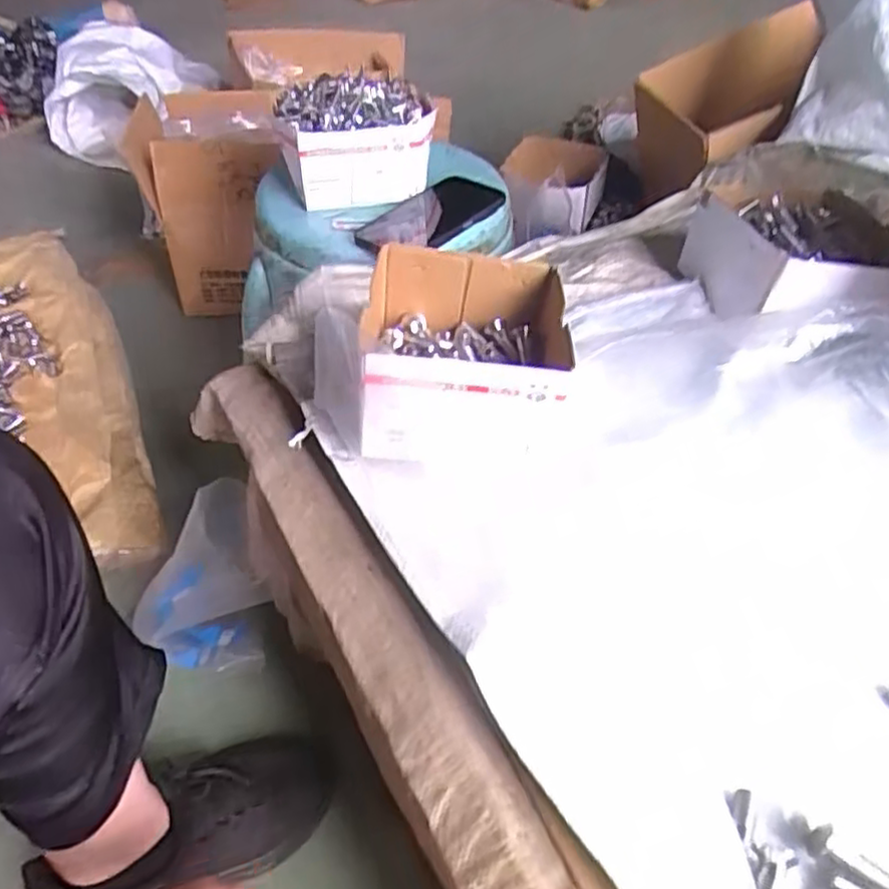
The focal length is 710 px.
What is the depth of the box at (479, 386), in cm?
49.7
